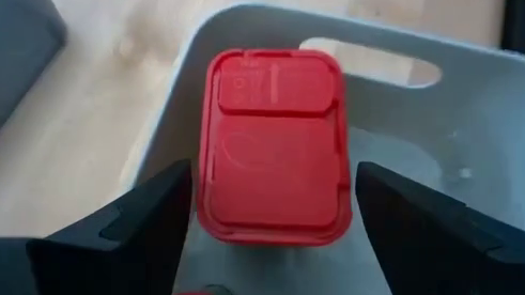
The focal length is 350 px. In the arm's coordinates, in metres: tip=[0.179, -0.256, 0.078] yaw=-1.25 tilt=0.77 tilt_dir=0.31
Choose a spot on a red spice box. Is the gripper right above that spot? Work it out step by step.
Red spice box: at (274, 146)
Going straight down, the gripper lands at: (266, 177)
Gap right in the image ≈ 0.003 m
Gap up in the image ≈ 0.009 m
Image right, in the arm's axes = (cos(yaw), sin(yaw)) = (cos(-1.25), sin(-1.25)) = (0.315, -0.949)
Image up, in the arm's axes = (-sin(yaw), cos(yaw)) = (0.949, 0.315)
Move = gap right × image right + gap up × image up = 0.003 × (0.315, -0.949) + 0.009 × (0.949, 0.315) = (0.009, 0.000) m
New position = tip + move = (0.179, -0.256) + (0.009, 0.000) = (0.188, -0.256) m
Distance to move = √(0.009² + 0.000²) = 0.009 m
Lined up (within 0.02 m)? 0.009 < 0.02, so yes
